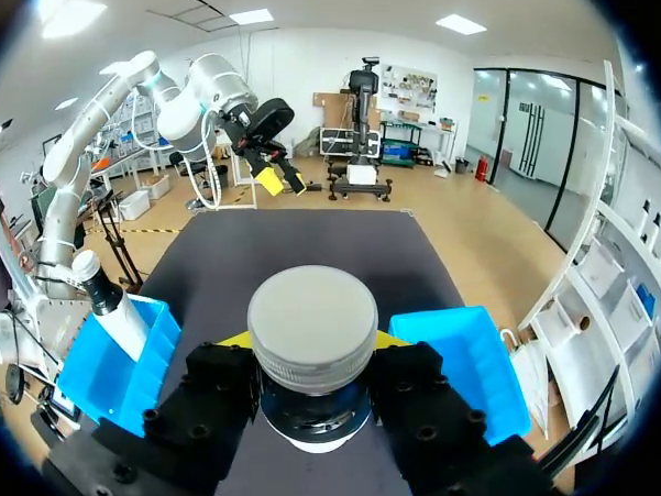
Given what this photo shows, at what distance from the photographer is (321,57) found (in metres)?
3.063

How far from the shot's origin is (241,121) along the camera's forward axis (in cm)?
33.1

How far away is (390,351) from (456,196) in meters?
3.323

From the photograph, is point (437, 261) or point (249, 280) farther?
point (437, 261)

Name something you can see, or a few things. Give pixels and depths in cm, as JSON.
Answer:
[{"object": "cap", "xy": [314, 321], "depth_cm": 6.9}]

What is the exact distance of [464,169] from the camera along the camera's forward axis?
3.665 metres

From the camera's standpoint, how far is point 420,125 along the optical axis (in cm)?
363.4

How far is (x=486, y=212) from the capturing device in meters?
2.495

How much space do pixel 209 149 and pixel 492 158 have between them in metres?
4.773

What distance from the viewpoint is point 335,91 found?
347.0cm

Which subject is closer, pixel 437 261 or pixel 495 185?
pixel 437 261

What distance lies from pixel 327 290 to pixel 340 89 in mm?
4413

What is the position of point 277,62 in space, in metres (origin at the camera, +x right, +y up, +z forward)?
(-0.905, 3.265, 3.042)

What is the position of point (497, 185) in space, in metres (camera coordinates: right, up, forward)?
(3.123, 1.150, 3.405)

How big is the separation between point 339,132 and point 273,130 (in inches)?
129.04

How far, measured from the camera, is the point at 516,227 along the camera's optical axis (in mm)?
2266

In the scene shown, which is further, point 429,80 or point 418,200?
point 429,80

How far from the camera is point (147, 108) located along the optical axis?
2.770m
